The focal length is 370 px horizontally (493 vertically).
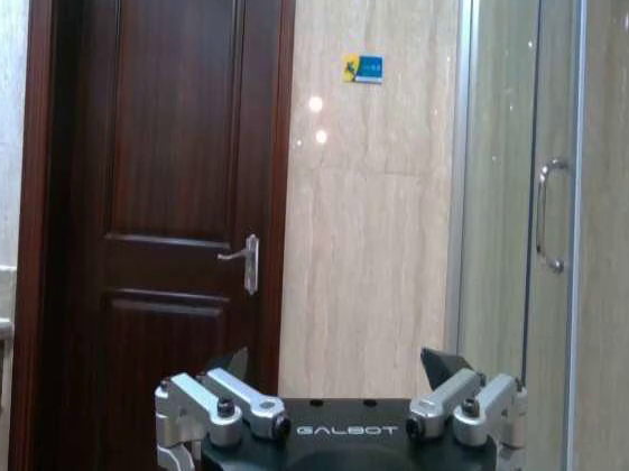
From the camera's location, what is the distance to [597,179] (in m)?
1.072

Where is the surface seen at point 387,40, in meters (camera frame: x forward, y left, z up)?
(1.118, -0.224, 0.449)

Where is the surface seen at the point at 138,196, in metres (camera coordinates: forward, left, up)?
(1.221, 0.592, 0.097)

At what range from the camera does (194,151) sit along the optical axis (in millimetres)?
1220

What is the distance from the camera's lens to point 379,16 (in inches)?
44.13

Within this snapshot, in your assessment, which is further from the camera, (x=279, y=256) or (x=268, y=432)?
(x=279, y=256)

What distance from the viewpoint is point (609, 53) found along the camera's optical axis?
3.554 ft

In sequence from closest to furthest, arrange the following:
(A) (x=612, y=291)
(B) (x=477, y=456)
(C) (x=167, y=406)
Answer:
(B) (x=477, y=456) < (C) (x=167, y=406) < (A) (x=612, y=291)

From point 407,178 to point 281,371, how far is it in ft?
1.898

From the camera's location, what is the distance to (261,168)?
1.208m

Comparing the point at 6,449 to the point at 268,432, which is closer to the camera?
the point at 268,432

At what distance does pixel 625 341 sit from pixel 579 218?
68.0 centimetres

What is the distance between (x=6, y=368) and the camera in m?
1.113

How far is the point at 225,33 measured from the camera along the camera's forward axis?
1.227m

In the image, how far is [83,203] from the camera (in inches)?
48.09

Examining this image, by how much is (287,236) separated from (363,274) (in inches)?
9.68

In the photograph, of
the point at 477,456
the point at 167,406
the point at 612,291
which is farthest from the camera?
the point at 612,291

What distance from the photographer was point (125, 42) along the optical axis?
1237mm

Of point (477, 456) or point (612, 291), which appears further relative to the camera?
point (612, 291)

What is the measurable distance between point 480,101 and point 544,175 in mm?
461

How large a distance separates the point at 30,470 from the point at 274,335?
2.704 ft

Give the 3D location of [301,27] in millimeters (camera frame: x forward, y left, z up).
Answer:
(1127, 42, 483)

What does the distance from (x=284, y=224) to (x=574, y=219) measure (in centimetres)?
71.2
